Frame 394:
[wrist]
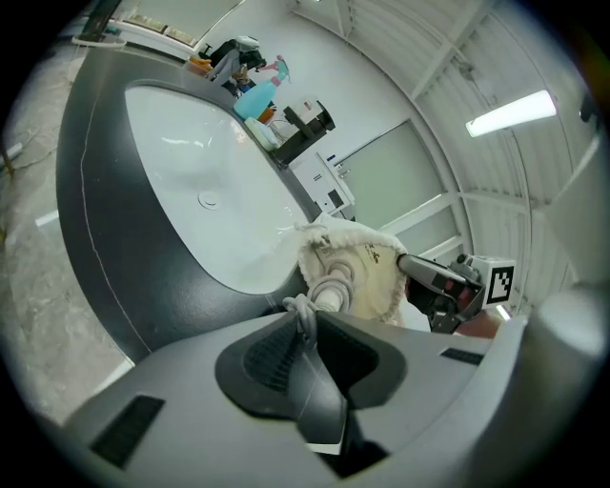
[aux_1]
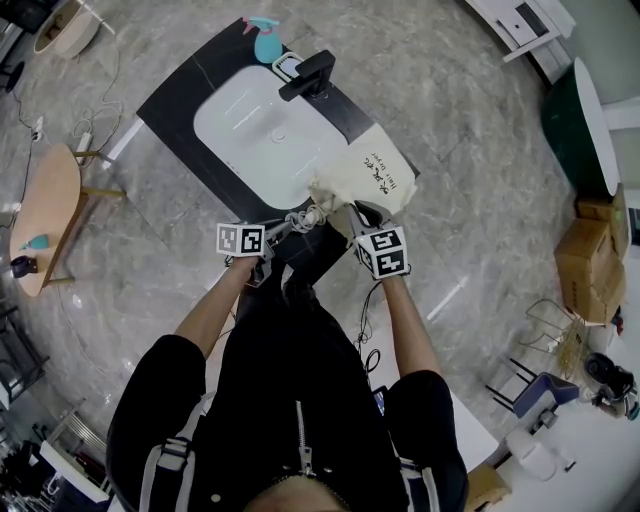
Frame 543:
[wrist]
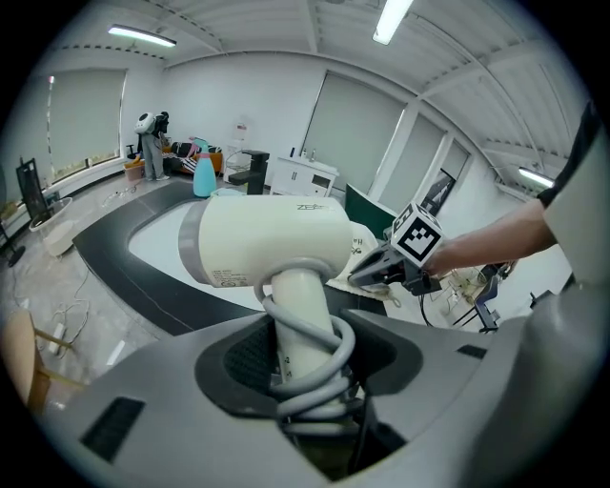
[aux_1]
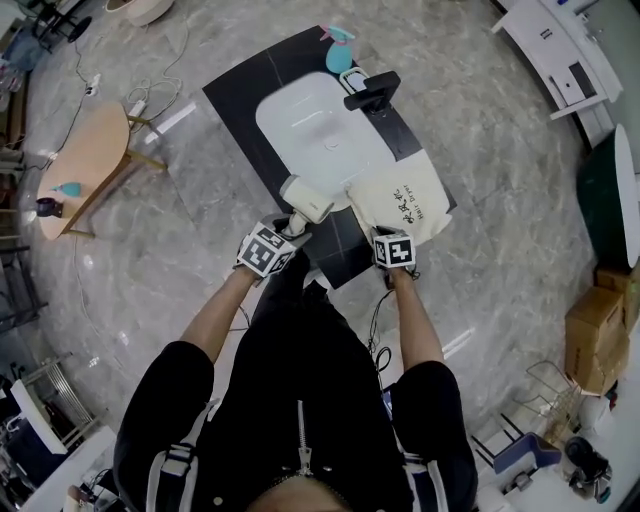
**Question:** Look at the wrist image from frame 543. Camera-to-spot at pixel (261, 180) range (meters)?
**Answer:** 0.41 meters

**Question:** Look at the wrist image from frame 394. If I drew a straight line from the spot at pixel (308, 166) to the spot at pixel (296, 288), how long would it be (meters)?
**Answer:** 2.26 meters

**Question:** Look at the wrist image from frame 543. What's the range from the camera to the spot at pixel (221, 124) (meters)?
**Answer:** 2.11 meters

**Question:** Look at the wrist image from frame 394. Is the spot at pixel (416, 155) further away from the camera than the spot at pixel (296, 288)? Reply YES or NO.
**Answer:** YES

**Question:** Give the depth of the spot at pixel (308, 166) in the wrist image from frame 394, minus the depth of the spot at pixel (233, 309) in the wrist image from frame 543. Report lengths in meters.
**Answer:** 1.87 meters

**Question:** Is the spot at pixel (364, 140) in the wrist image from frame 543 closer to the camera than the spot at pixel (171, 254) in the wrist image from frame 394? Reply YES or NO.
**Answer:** NO

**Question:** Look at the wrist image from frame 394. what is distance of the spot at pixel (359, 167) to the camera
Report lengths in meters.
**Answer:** 2.34 meters

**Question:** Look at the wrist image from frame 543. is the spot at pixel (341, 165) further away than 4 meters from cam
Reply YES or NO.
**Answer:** NO

